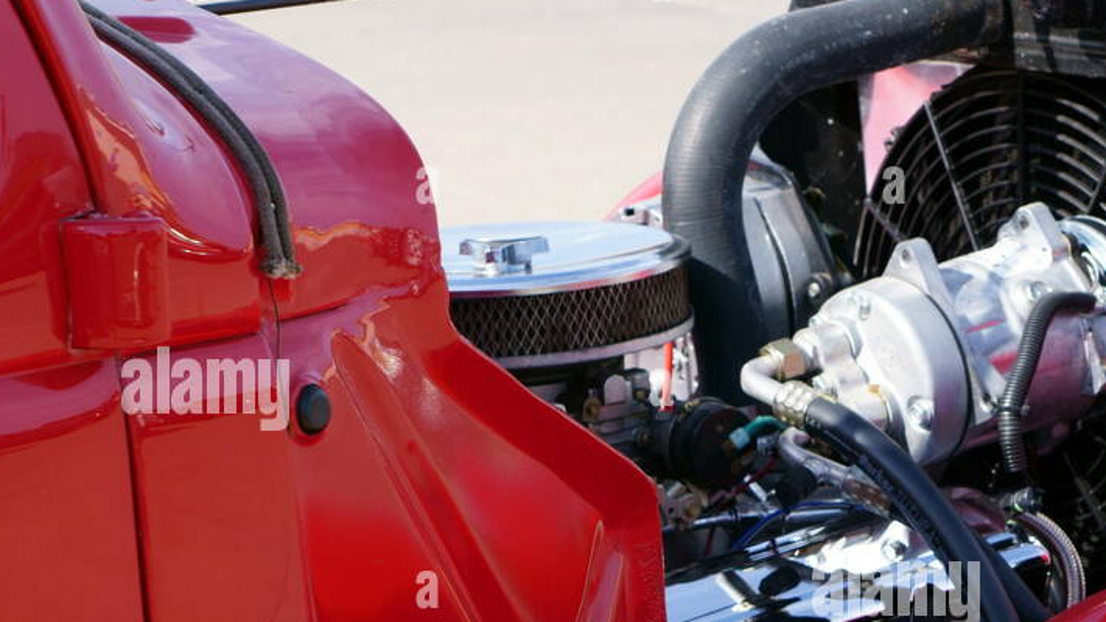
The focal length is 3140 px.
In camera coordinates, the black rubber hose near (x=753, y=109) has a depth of 2.25 metres.
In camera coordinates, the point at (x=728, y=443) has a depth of 2.10 metres.
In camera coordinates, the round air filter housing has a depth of 2.02 metres.
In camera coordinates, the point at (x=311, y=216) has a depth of 1.54 metres.
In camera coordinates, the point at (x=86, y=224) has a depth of 1.42 metres.
